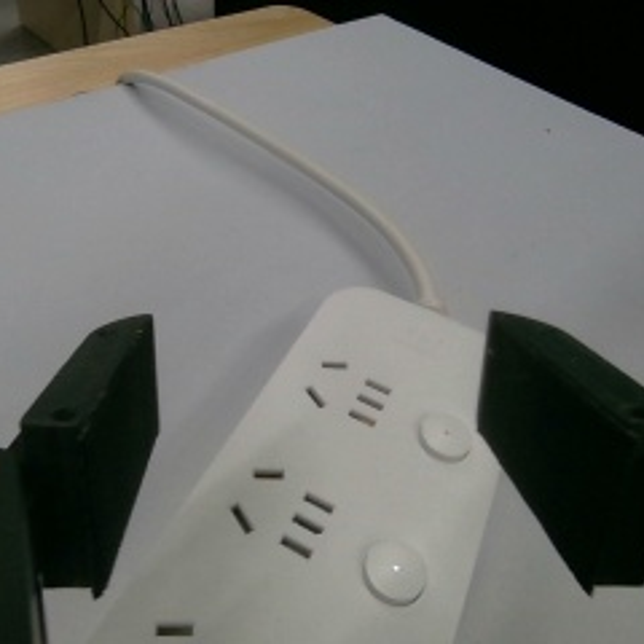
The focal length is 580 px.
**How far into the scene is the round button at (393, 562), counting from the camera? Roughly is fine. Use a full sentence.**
The round button at (393, 562) appears at a camera distance of 0.13 m.

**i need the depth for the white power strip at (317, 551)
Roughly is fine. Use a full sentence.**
The white power strip at (317, 551) appears at a camera distance of 0.13 m.

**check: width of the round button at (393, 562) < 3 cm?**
yes

